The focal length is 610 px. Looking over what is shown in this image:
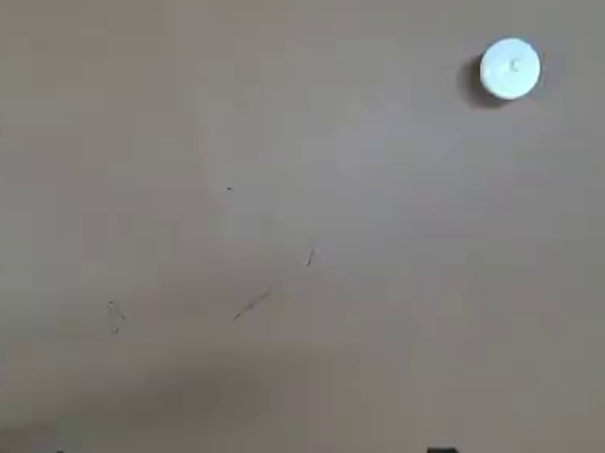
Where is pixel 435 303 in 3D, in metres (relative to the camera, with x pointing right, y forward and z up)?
(0.125, 0.580, -0.073)

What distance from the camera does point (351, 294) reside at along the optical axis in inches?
22.81

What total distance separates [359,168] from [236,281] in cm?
15.8

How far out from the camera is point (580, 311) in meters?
0.581

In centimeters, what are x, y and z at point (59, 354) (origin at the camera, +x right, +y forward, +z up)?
(-23.5, 58.0, -12.4)

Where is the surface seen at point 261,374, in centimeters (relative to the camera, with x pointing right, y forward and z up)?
(-3.9, 58.1, -14.2)

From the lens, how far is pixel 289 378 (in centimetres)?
58.1

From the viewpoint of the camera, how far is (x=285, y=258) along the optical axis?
0.578 meters

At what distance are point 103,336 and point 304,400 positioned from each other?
20.2 centimetres

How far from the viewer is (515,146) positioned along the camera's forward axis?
577 mm

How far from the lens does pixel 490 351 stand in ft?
1.907

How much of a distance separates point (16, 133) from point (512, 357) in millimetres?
517

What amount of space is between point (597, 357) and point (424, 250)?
19.5 cm

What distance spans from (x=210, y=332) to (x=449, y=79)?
0.327 m

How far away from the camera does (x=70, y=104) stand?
1.882ft

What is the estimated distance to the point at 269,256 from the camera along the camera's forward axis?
1.898 feet

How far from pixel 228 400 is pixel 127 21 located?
1.219ft

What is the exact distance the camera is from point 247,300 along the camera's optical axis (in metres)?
0.579
